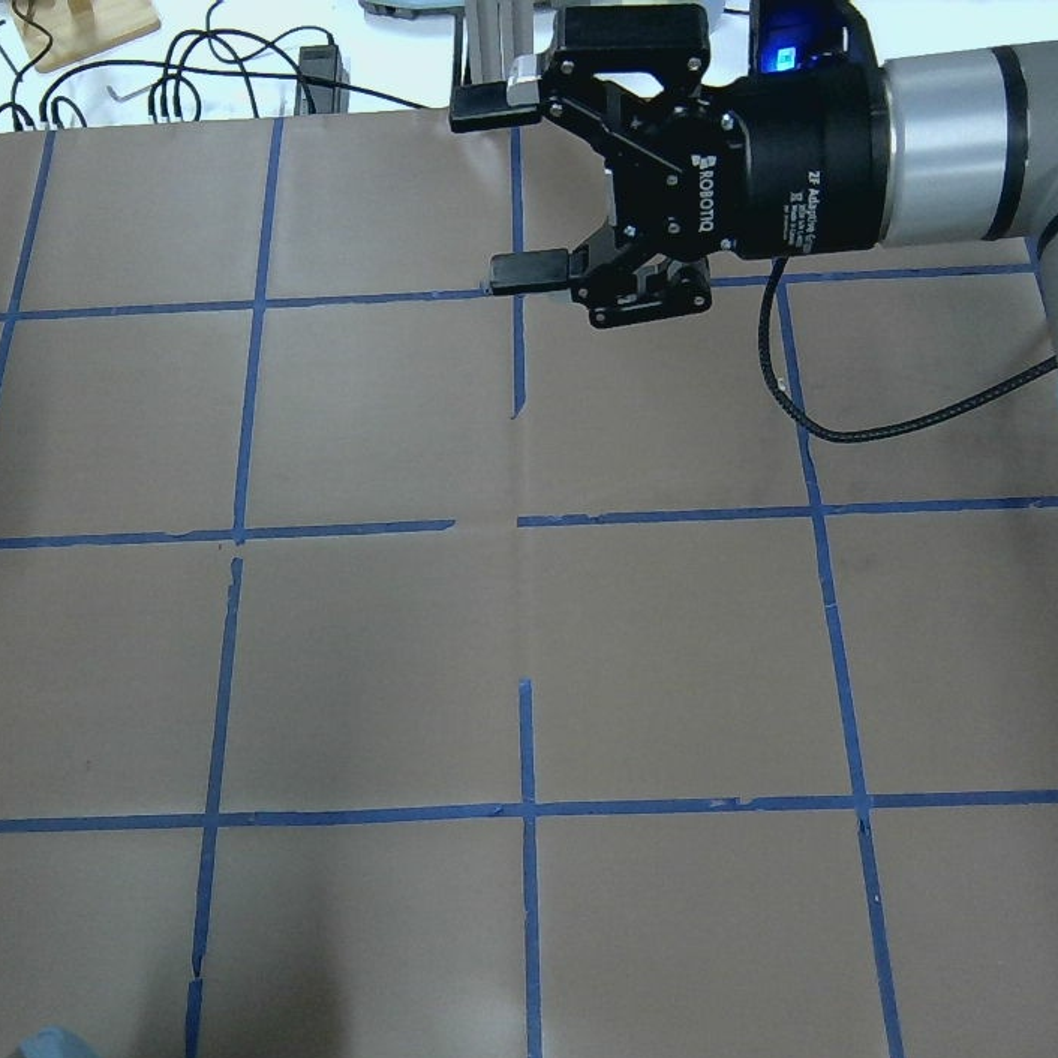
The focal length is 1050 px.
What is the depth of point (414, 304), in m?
0.987
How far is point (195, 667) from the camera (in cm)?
84.5
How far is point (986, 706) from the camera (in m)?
0.799
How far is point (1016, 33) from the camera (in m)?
1.191
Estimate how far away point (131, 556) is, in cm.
89.1
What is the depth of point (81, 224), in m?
1.044
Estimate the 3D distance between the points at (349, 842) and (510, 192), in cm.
63.4
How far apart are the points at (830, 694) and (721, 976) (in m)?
0.224
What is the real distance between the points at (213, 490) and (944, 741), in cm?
63.1
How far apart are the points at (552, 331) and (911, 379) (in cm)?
31.9
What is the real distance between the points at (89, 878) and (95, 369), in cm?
46.1
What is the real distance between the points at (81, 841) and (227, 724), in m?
0.135
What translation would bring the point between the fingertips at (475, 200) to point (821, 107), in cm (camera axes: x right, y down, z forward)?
13.7, -1.7, -6.1
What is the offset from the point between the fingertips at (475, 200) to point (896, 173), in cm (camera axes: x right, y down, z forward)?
16.7, 0.8, -5.8
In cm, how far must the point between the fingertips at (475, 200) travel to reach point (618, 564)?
44.2
